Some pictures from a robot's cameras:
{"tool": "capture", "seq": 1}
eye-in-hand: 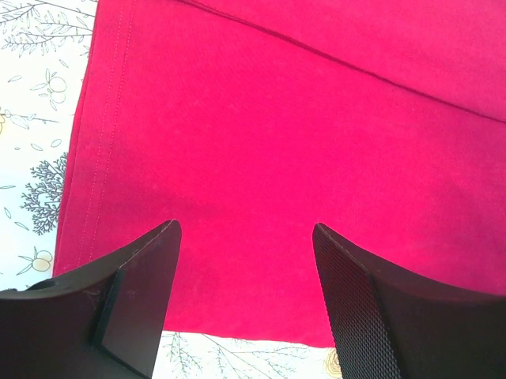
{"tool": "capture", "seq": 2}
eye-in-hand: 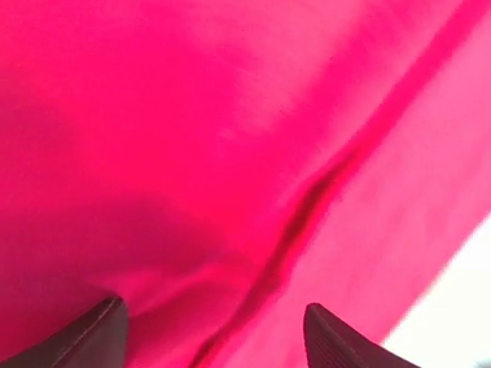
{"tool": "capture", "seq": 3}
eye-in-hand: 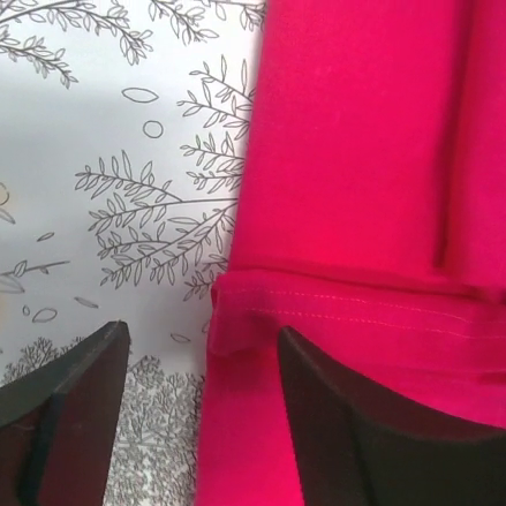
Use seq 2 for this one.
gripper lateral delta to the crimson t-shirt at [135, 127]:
Left by 16 millimetres
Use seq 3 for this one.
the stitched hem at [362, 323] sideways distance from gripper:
Right by 57 millimetres
